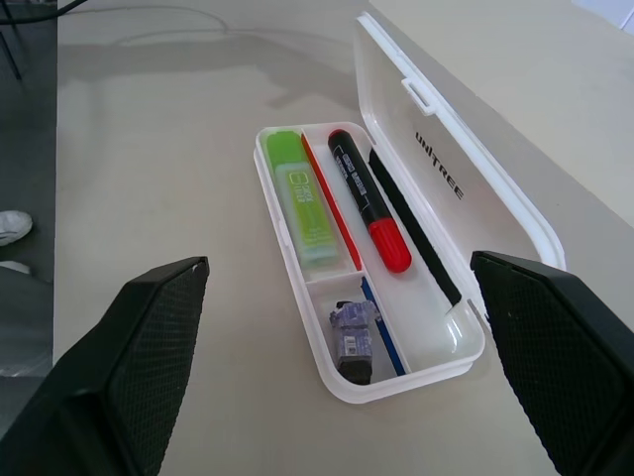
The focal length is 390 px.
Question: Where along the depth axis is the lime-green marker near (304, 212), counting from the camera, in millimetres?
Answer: I'd say 250 mm.

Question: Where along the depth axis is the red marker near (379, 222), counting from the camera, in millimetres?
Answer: I'd say 250 mm.

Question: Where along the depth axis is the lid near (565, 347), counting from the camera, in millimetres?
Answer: I'd say 66 mm.

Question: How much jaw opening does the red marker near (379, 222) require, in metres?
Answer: 0.018 m wide.

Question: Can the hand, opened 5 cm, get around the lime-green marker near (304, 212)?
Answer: yes

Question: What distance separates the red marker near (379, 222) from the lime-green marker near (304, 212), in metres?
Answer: Around 0.049 m.

